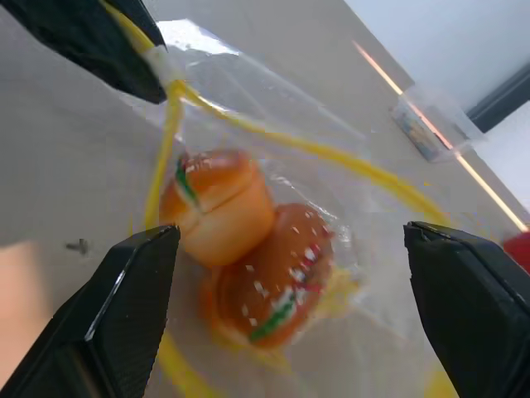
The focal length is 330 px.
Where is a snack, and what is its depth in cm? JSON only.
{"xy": [216, 198], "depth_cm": 13.0}
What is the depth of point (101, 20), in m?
0.100
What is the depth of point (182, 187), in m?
0.133
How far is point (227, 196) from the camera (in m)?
0.131
